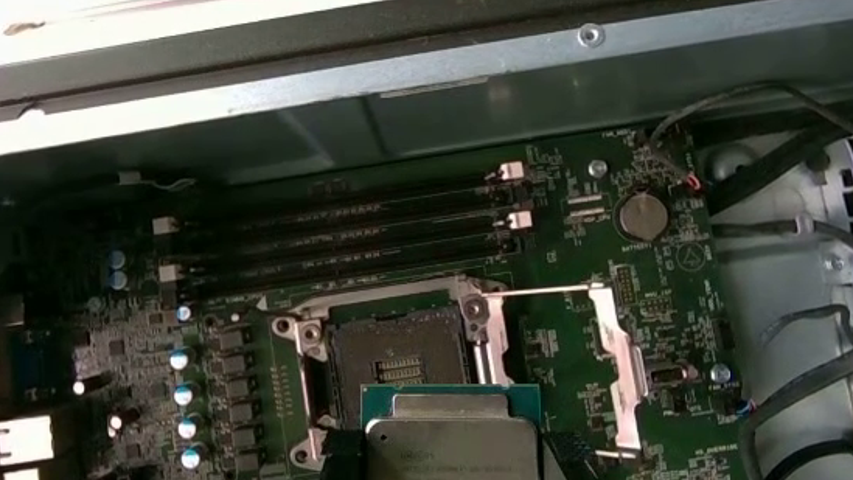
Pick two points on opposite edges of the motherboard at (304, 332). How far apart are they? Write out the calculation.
Actual size: about 30.6 cm
Edges: (23, 336), (730, 326)
Size in pixels = sqrt((730 - 23)^2 + (336 - 326)^2) = 707 px
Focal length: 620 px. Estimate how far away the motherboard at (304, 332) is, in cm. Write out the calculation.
Distance from the camera = focal length * actual size / size in pixels = 620 * 30.6 / 707 = 26.8 cm
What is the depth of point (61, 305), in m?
0.272
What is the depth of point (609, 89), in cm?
20.0
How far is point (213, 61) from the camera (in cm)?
12.5
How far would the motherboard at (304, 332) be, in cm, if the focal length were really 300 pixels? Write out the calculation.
Distance from the camera = focal length * actual size / size in pixels = 300 * 30.6 / 707 = 13.0 cm
